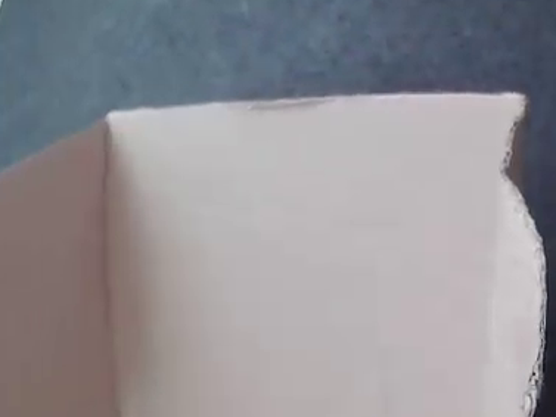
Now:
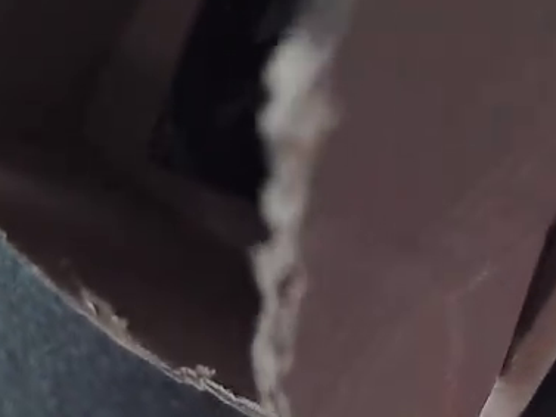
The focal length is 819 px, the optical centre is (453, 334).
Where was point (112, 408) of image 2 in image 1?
out of view
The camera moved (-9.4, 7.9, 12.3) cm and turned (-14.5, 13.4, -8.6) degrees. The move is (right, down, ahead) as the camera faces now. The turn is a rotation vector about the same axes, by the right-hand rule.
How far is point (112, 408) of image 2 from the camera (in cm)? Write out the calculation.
In image 1: out of view, so can't triangulate
Depth ≈ 23.9 cm
